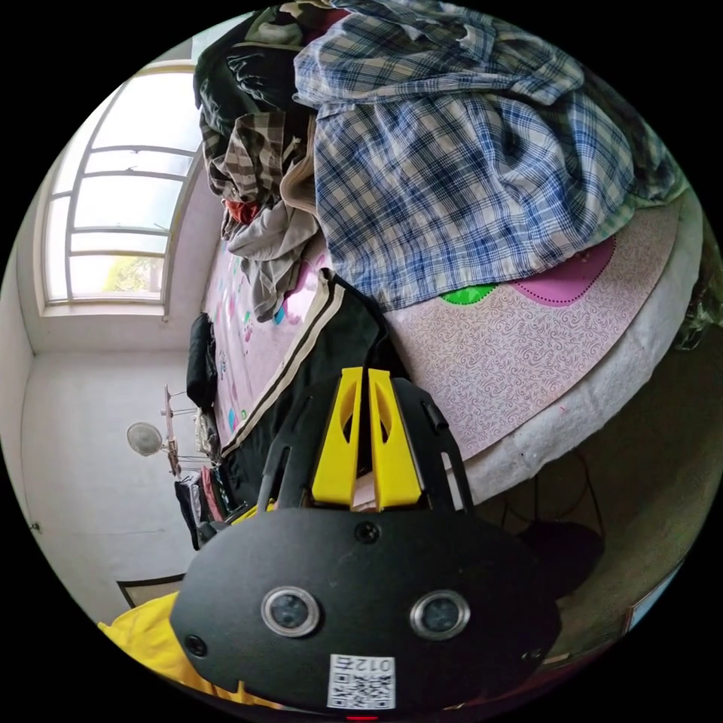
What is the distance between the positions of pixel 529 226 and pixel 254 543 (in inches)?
8.58

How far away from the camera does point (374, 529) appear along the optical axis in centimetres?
4.6

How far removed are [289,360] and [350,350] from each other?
0.153m

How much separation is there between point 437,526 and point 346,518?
2.4 cm

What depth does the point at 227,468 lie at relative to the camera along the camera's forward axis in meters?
0.762

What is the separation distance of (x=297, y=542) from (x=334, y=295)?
27.1 cm

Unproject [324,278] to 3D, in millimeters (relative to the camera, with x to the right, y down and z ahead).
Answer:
(-51, -121, 268)

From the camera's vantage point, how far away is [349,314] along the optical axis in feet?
0.838

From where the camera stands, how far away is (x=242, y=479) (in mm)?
629

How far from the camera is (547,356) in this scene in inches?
4.81

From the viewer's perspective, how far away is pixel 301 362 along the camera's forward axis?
1.116ft

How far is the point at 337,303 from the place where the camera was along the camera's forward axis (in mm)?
269

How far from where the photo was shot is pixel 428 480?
62 millimetres

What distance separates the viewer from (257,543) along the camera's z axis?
0.038m

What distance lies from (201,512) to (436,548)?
3.659 ft

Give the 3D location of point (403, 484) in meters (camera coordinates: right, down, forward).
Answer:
(0.013, 0.038, 0.062)

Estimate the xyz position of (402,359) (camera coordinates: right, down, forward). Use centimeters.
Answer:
(4.2, -0.9, 21.8)

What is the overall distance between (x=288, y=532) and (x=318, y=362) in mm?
274
